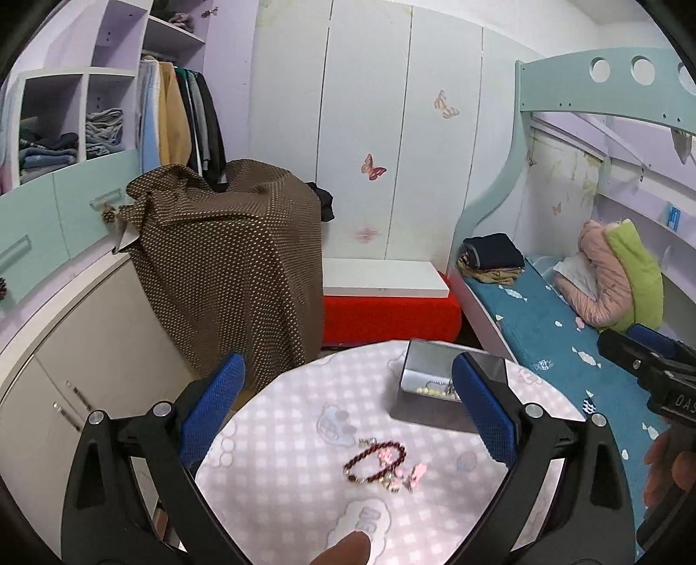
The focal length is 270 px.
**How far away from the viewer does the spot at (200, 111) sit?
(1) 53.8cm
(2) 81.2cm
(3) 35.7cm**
(2) 81.2cm

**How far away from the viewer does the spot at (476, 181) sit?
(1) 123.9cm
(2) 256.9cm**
(1) 123.9cm

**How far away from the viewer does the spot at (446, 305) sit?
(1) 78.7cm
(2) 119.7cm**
(2) 119.7cm

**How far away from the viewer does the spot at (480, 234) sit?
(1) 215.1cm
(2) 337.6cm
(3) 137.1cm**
(3) 137.1cm

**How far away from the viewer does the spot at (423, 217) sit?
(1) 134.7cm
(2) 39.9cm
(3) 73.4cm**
(1) 134.7cm

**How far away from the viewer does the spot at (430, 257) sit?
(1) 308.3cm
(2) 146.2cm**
(2) 146.2cm

